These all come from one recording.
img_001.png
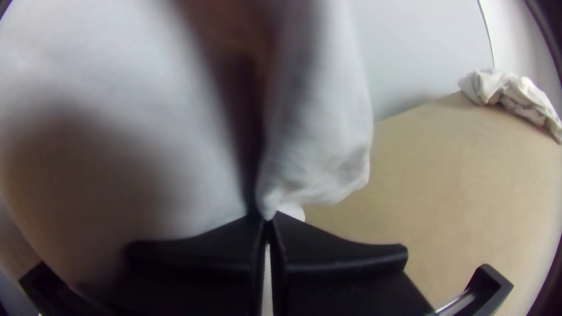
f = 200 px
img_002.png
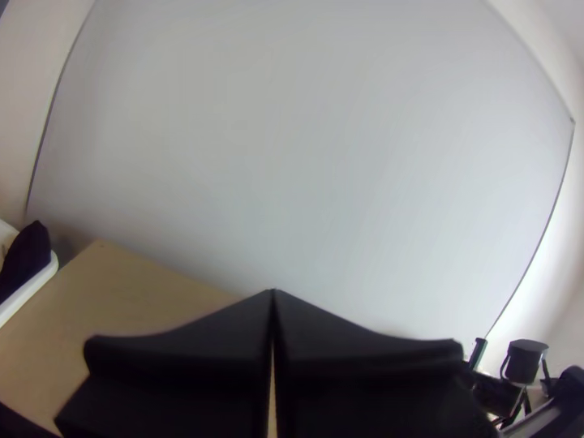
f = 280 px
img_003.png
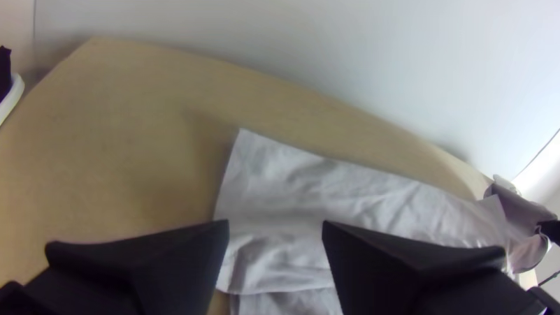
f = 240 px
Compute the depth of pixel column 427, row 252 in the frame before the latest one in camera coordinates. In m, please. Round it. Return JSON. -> {"estimate_m": 0.80}
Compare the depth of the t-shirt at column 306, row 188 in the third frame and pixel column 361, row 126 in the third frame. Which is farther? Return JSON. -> {"estimate": "pixel column 361, row 126 in the third frame"}
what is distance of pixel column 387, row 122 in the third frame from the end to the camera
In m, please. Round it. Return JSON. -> {"estimate_m": 0.32}
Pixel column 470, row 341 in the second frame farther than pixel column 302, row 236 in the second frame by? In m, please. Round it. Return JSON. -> {"estimate_m": 0.25}
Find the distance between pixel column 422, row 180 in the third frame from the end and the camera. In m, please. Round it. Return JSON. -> {"estimate_m": 0.18}
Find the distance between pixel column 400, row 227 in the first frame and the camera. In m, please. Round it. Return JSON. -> {"estimate_m": 0.15}
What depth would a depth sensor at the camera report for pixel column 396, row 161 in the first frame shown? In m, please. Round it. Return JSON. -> {"estimate_m": 0.23}
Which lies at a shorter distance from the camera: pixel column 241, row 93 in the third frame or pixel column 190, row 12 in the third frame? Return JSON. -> {"estimate": "pixel column 241, row 93 in the third frame"}
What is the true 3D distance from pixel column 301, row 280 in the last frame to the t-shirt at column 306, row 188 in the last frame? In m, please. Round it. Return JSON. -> {"estimate_m": 0.09}
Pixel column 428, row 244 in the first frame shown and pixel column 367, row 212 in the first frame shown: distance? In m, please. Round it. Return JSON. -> {"estimate_m": 0.08}
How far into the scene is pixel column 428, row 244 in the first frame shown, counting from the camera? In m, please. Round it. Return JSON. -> {"estimate_m": 0.12}
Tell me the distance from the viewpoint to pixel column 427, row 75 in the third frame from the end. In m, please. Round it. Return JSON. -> {"estimate_m": 0.38}
